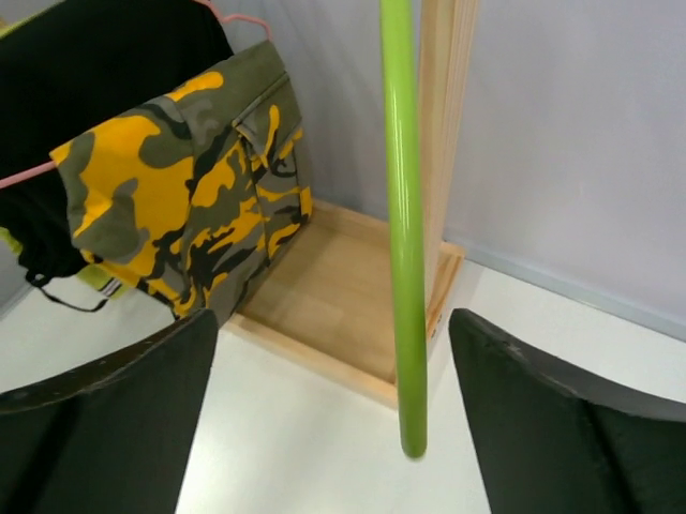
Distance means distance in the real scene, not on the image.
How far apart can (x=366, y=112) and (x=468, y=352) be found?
48.7 centimetres

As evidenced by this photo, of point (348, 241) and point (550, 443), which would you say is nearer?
point (550, 443)

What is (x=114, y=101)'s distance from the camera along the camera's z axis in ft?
1.176

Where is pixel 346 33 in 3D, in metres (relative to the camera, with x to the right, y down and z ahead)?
(0.004, -0.262, 0.481)

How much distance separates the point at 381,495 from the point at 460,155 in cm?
42.4

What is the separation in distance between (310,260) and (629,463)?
60.9cm

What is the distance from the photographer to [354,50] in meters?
0.494

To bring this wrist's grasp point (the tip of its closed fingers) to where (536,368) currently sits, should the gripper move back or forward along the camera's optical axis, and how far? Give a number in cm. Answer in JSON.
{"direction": "back", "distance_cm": 5.5}

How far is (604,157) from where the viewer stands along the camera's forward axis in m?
0.444

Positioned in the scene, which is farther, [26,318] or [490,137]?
[26,318]

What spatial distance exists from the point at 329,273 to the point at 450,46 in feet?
1.511

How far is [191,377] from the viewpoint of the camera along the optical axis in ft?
0.398

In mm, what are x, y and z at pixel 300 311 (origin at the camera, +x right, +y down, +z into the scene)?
(-62, 74, 615)

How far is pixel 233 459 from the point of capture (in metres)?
0.513

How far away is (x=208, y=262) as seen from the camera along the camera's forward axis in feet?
1.413

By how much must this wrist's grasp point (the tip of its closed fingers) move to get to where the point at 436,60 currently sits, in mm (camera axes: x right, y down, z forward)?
(51, -121, 62)

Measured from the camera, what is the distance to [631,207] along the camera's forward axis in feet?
1.552

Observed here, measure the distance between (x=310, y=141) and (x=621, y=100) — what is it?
16.50 inches

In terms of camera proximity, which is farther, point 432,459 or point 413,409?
point 432,459

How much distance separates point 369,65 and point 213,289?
31.9 cm

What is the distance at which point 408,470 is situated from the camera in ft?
1.612

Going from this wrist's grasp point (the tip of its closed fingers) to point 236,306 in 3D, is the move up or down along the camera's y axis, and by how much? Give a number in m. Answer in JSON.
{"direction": "down", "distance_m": 0.037}

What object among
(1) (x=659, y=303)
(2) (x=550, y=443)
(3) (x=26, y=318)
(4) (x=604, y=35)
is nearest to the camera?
(2) (x=550, y=443)

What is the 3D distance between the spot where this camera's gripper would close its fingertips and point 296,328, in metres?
0.462

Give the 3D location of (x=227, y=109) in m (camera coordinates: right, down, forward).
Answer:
(-0.103, -0.136, 0.376)

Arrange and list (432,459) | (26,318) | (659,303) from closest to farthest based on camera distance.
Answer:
(432,459) → (659,303) → (26,318)

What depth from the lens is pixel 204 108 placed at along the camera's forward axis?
358mm
